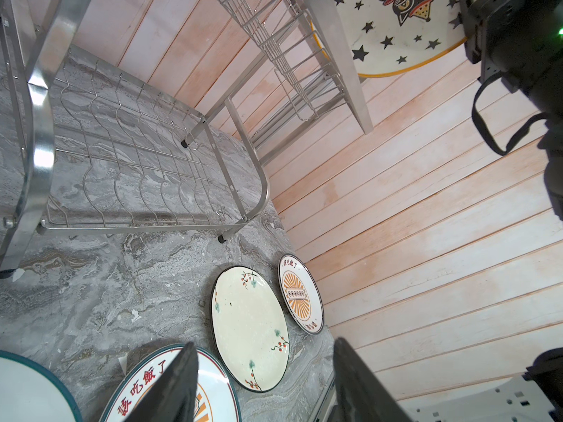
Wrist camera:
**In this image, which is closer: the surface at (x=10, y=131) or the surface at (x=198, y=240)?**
surface at (x=10, y=131)

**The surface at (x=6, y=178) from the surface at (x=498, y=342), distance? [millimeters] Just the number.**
937

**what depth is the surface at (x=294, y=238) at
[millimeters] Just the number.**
798

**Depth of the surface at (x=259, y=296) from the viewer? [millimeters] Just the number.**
472

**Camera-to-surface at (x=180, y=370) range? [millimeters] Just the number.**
70

